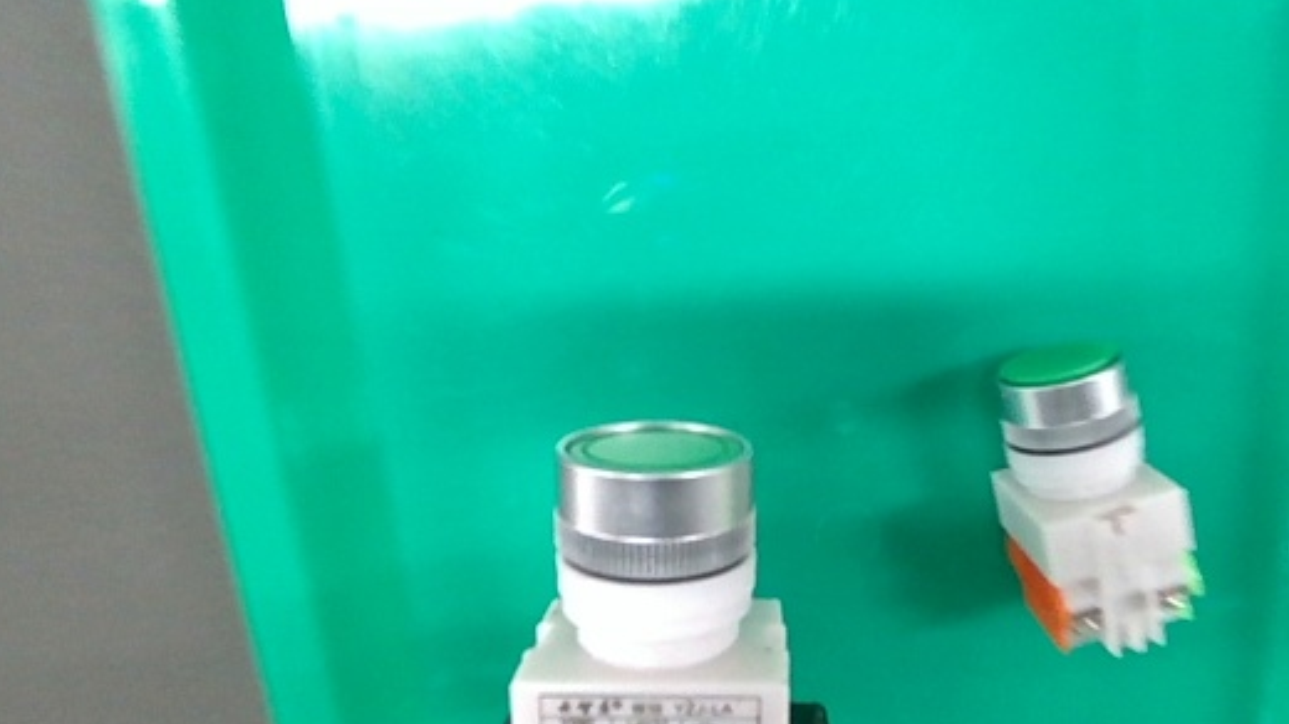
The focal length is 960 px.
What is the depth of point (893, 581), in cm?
23.6
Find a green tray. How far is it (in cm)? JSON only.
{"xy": [531, 137], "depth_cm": 20.3}
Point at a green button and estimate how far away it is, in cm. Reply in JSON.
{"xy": [1054, 365], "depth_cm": 20.6}
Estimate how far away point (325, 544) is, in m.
0.206
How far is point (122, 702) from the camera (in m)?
0.239
